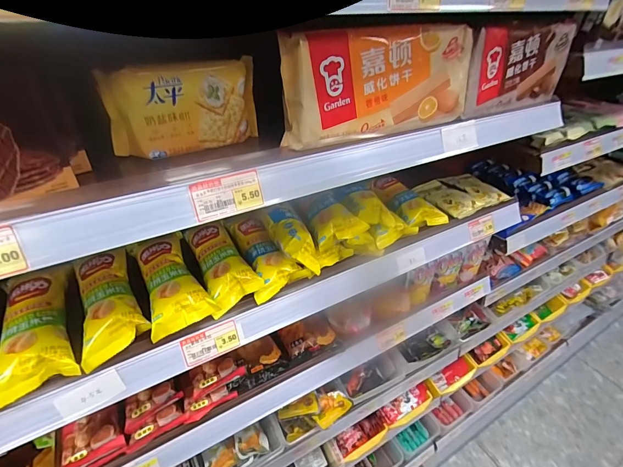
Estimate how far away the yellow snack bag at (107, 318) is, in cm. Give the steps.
Edge pixels: (94, 254), (94, 370)
True span ~ 14.8 cm
Span in pixels = 370 - 254 = 116 px
Focal length ~ 340 px
Depth = focal length * true span / span in pixels = 340 * 14.8 / 116 = 43.4 cm
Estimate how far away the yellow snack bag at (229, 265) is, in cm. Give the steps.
Edge pixels: (187, 230), (238, 302)
True span ~ 13.0 cm
Span in pixels = sqrt((238 - 187)**2 + (302 - 230)**2) = 88 px
Depth = focal length * true span / span in pixels = 340 * 13.0 / 88 = 50.2 cm
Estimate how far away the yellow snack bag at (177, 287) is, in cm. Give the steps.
Edge pixels: (142, 241), (185, 328)
True span ~ 13.3 cm
Span in pixels = sqrt((185 - 142)**2 + (328 - 241)**2) = 97 px
Depth = focal length * true span / span in pixels = 340 * 13.3 / 97 = 46.6 cm
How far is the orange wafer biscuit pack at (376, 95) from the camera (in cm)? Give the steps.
Edge pixels: (283, 91), (467, 81)
True span ~ 22.6 cm
Span in pixels = sqrt((467 - 283)**2 + (91 - 81)**2) = 184 px
Depth = focal length * true span / span in pixels = 340 * 22.6 / 184 = 41.8 cm
